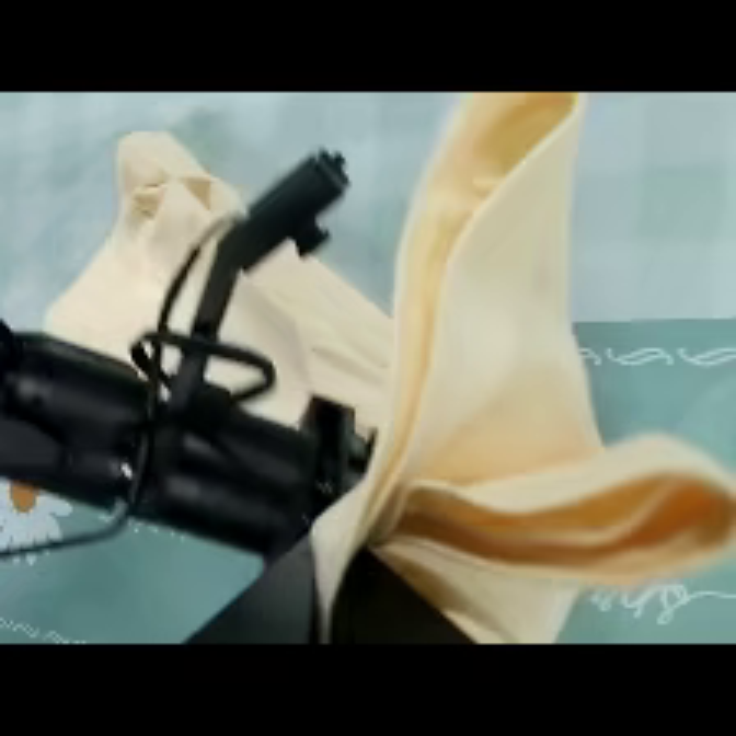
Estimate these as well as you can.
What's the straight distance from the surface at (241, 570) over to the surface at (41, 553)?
~20.5 centimeters
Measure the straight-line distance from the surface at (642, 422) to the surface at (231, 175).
Estimated: 32.2 centimeters.
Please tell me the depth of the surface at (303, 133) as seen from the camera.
Looks like 50.3 centimeters.
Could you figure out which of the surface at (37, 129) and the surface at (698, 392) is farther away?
The surface at (37, 129) is the farther one.
